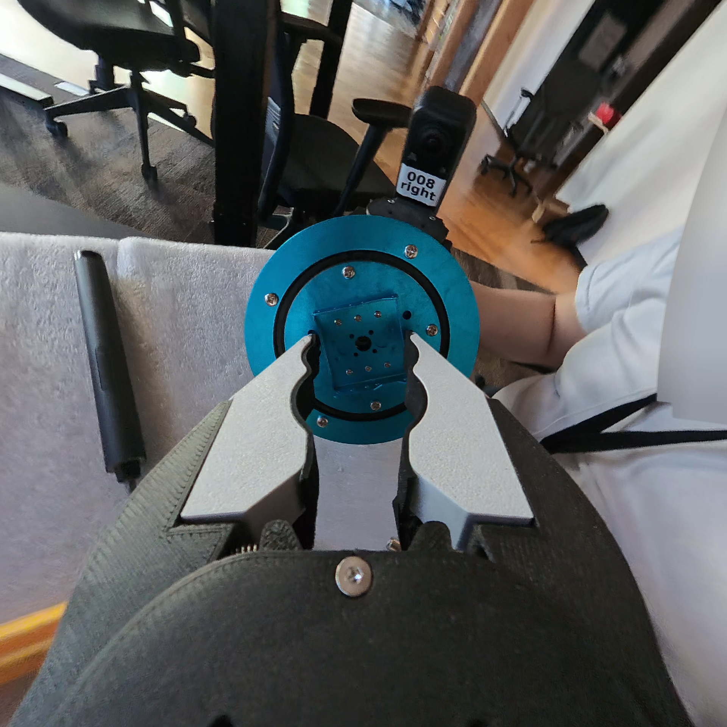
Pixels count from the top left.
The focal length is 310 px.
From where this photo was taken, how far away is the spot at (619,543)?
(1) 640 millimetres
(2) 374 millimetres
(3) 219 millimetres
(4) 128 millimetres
3

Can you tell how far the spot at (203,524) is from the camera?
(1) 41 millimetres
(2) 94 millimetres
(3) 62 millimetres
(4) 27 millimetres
3

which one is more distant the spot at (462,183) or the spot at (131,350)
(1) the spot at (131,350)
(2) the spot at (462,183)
2

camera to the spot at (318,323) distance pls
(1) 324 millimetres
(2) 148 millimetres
2

